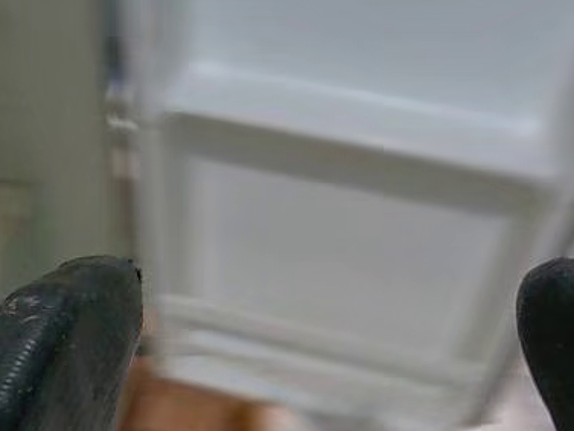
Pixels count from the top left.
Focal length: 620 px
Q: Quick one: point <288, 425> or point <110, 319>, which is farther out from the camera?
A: Out of point <110, 319> and point <288, 425>, the one further from the camera is point <288, 425>.
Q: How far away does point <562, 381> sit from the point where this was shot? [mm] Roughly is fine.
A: The distance from the camera to point <562, 381> is 89 mm.
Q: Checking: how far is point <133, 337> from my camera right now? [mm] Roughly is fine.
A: From where the picture was taken, point <133, 337> is about 98 mm away.
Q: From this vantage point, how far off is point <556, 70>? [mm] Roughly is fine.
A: From the viewpoint of this photo, point <556, 70> is 442 mm away.
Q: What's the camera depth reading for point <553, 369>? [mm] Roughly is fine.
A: The distance between the lens and point <553, 369> is 92 mm.
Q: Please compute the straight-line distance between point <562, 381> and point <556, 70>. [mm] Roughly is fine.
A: Between point <562, 381> and point <556, 70>, the distance is 403 mm.
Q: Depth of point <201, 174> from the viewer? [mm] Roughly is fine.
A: Looking through the camera, point <201, 174> is about 582 mm away.
